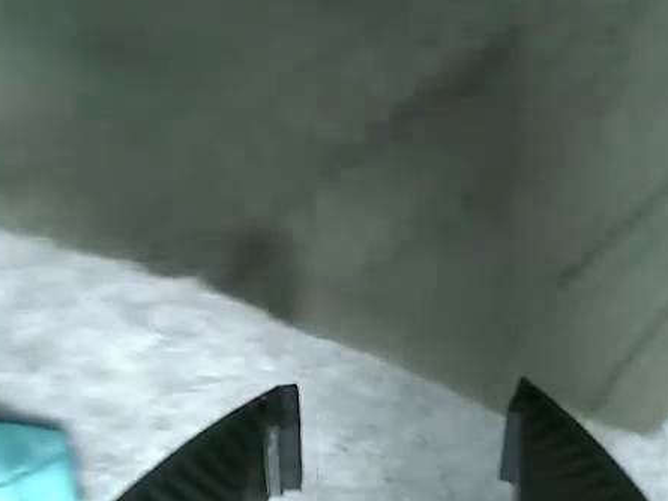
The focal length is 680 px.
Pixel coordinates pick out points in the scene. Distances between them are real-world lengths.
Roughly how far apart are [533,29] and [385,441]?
10.1 cm

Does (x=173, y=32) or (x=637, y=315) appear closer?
(x=173, y=32)

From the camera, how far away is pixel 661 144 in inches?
5.02

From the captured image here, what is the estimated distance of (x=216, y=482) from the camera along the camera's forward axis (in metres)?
0.10

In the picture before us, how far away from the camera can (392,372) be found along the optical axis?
0.15 m

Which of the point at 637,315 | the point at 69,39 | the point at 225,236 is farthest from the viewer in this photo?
the point at 637,315

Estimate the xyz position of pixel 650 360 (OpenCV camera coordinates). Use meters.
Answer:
(0.075, 0.026, 0.159)

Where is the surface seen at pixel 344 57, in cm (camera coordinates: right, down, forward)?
(0.2, -3.1, 11.3)

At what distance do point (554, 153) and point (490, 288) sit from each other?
0.104ft

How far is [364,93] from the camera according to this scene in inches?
4.59

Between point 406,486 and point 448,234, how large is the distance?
79 millimetres

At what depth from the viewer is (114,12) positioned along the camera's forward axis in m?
0.11

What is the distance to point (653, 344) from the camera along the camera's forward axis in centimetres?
15.6

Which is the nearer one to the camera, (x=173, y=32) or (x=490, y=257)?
(x=173, y=32)

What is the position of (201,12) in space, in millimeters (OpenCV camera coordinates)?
(-20, -36, 107)

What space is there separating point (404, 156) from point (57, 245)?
6.6cm

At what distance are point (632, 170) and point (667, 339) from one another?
0.05 meters

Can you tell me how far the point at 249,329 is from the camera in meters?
0.14

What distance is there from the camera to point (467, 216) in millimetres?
132

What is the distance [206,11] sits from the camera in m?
0.11

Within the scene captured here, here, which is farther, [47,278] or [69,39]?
[47,278]

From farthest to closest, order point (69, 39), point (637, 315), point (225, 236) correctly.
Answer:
point (637, 315) > point (225, 236) > point (69, 39)

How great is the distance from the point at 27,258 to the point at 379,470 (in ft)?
0.32
